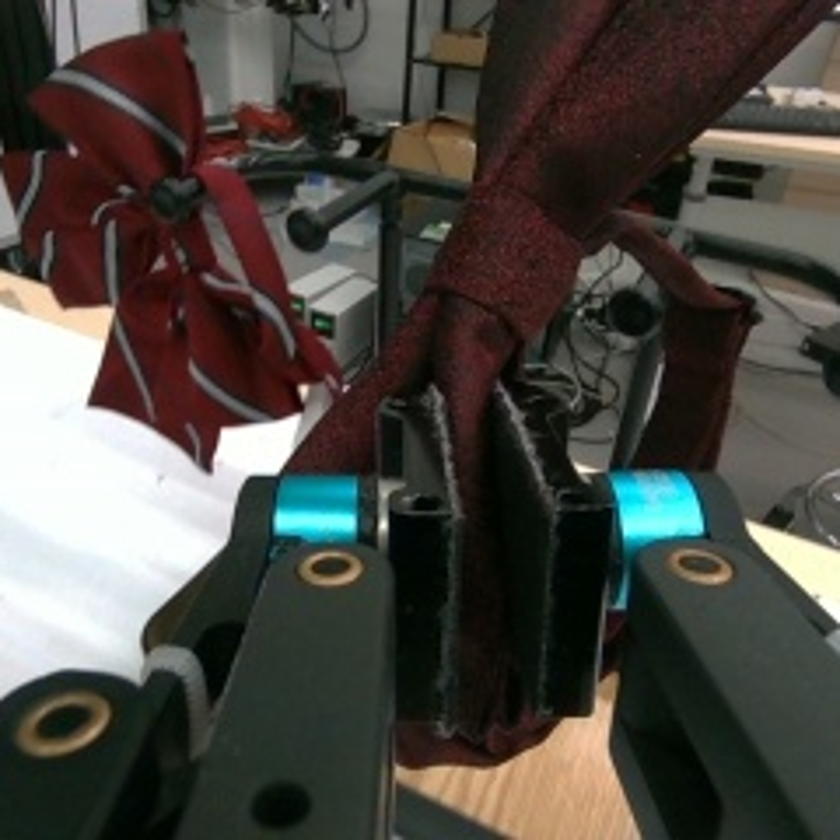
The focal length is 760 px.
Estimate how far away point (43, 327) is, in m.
0.537
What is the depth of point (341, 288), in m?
1.827
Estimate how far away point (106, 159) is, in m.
0.243
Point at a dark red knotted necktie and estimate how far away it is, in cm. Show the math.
Position in the image: (211, 362)
Edge pixels: (65, 67), (233, 425)
Size in pixels = sqrt((233 - 65)^2 + (425 - 67)^2) = 395 px
True size ≈ 12.4 cm
Depth = focal length * true size / size in pixels = 760 * 12.4 / 395 = 23.9 cm
